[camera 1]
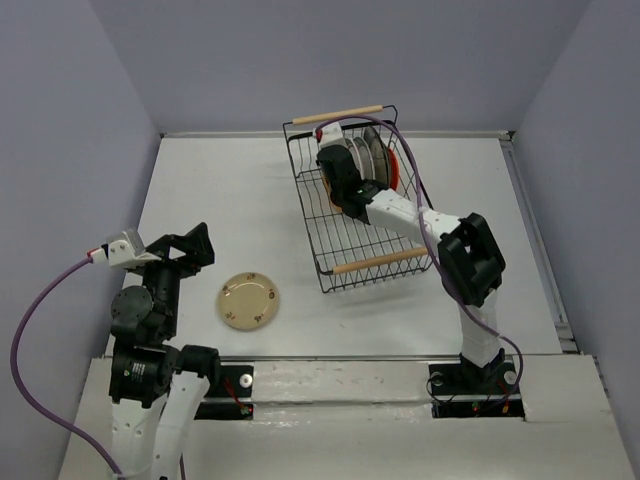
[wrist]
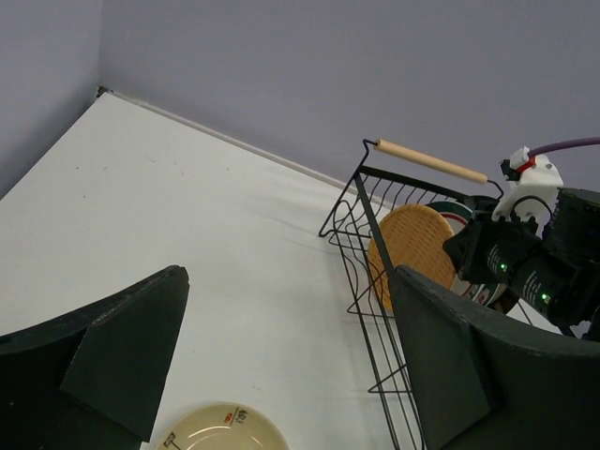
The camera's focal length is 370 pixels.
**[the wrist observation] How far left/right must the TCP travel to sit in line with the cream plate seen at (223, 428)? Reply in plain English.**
Roughly 7.8 cm to the left for the cream plate seen at (223, 428).

